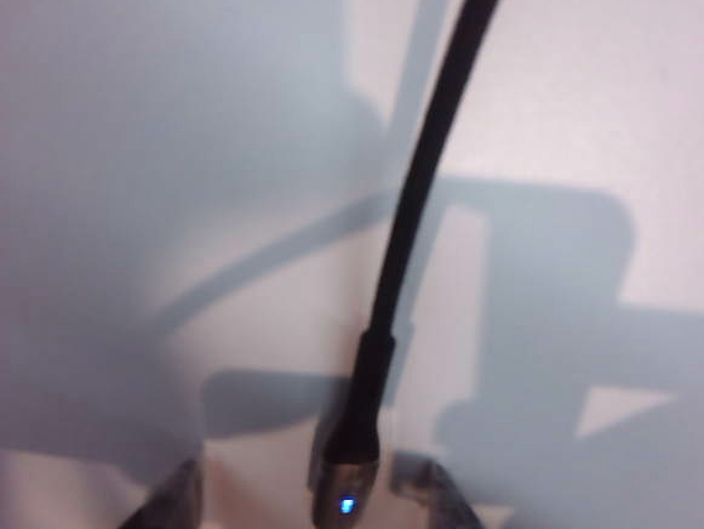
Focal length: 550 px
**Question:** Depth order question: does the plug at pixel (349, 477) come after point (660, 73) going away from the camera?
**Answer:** yes

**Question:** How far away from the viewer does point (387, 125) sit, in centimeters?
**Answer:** about 7.6 centimeters

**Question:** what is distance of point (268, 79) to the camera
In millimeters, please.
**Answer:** about 75 millimeters

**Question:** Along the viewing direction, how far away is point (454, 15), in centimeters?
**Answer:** about 6.9 centimeters

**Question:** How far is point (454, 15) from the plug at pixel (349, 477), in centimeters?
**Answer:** about 7.6 centimeters

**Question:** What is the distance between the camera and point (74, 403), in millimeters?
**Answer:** about 105 millimeters

